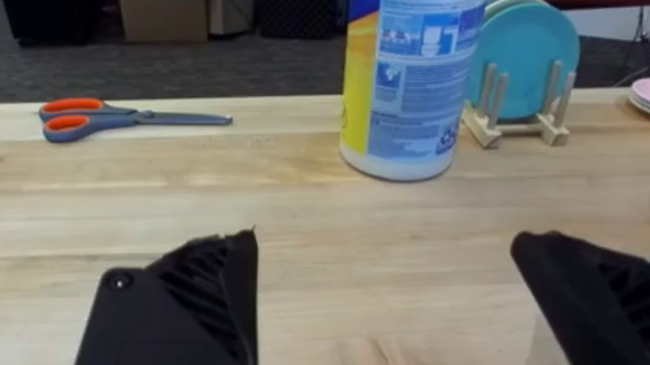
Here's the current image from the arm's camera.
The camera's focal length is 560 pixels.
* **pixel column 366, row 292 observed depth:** 0.410 m.
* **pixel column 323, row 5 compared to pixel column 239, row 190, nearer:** Pixel column 239, row 190.
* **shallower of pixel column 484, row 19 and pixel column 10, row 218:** Pixel column 10, row 218.
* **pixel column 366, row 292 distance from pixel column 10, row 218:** 0.307 m.
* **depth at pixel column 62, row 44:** 3.054 m.
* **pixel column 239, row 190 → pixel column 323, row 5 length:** 2.834 m.
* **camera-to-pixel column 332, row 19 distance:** 3.218 m.
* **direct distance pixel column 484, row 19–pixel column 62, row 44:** 3.028 m.
